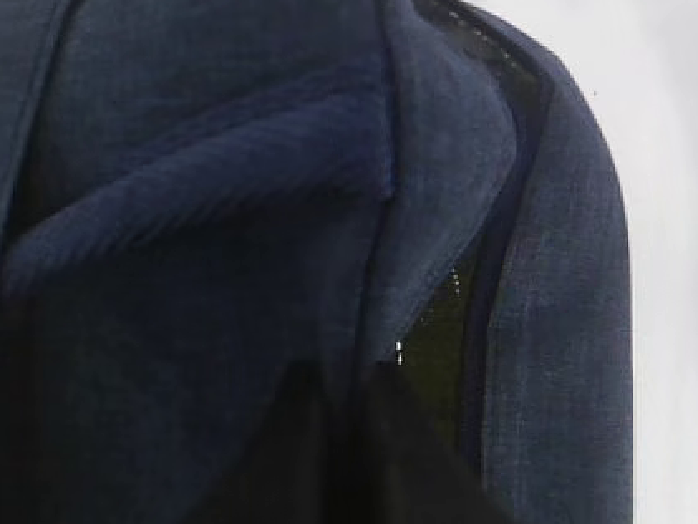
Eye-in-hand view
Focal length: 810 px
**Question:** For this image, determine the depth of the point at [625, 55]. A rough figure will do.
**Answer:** Approx. 0.53 m.

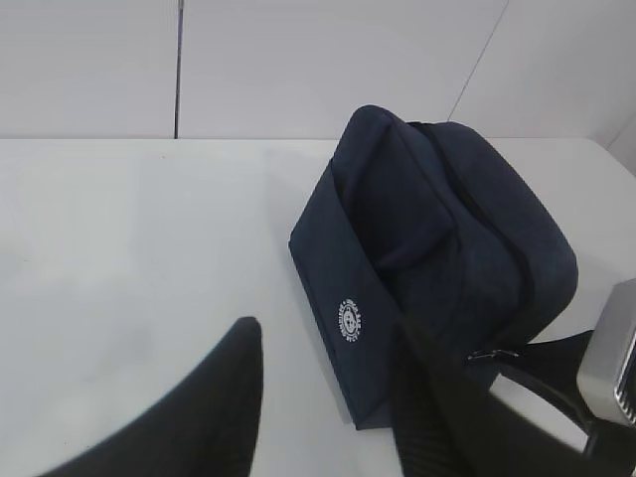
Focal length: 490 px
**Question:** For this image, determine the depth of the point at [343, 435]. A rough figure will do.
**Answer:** Approx. 0.39 m.

